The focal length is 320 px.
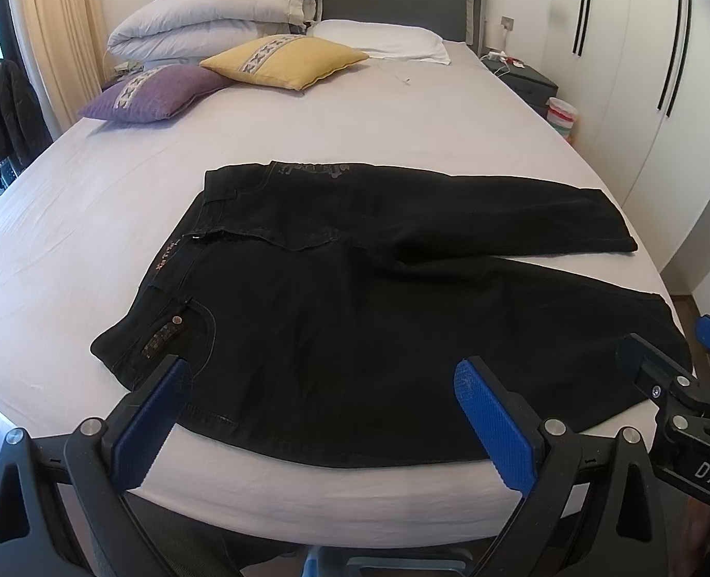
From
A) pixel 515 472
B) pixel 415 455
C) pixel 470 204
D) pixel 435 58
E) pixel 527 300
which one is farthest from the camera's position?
pixel 435 58

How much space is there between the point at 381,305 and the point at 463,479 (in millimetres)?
184

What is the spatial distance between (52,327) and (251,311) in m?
0.311

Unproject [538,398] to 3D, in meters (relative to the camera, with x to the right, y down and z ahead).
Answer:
(0.177, 0.106, 0.259)

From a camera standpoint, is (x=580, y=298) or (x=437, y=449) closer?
(x=437, y=449)

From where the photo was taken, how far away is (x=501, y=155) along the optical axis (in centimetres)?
55.3

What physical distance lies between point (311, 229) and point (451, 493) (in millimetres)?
324

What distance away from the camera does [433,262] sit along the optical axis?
35.1 cm

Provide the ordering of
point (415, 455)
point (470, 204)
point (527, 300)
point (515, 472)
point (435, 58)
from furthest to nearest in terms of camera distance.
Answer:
point (435, 58) > point (470, 204) > point (527, 300) > point (415, 455) > point (515, 472)

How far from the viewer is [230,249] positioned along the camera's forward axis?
358mm

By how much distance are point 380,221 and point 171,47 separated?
132.8 centimetres

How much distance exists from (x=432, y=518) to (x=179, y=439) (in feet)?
0.752

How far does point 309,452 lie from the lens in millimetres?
233

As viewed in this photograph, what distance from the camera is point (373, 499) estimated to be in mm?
219

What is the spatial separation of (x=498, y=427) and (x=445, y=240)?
0.981ft

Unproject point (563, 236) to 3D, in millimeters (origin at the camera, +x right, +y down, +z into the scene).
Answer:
(304, -69, 390)

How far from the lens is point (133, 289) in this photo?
0.339 metres

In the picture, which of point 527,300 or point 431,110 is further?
point 431,110

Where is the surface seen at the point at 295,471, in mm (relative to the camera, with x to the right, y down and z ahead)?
(-45, 150, 228)

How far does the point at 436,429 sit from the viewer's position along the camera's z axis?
246 mm

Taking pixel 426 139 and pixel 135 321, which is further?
pixel 426 139

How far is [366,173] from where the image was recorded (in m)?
0.456

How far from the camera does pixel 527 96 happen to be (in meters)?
1.334
